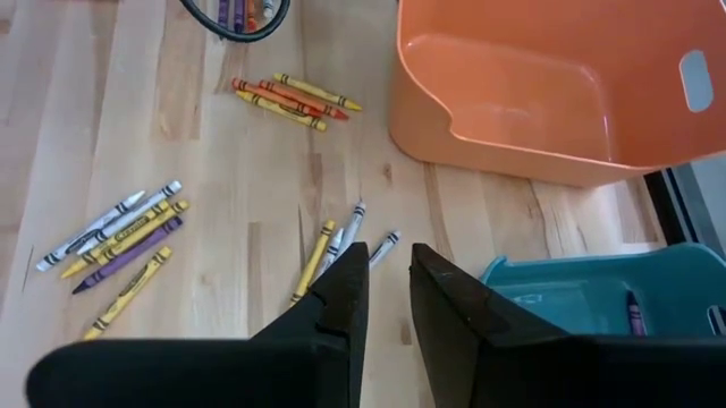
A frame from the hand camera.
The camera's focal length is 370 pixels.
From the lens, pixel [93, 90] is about 33.7 cm away.
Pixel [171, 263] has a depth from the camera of 29.8 cm.
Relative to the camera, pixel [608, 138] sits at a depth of 38.9 cm.
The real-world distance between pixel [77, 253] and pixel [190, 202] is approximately 9.1 cm.
